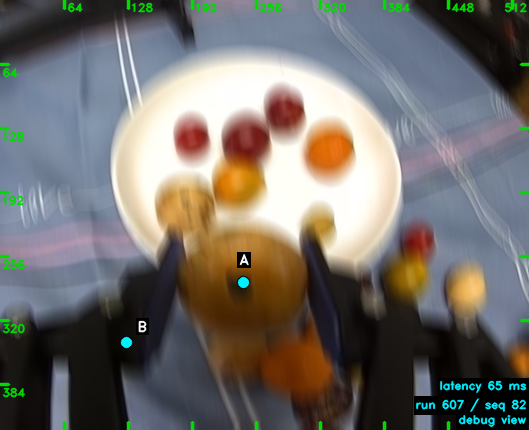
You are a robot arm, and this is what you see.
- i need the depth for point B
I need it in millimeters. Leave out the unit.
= 70
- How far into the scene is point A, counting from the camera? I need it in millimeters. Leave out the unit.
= 102
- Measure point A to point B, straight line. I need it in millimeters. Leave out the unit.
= 42
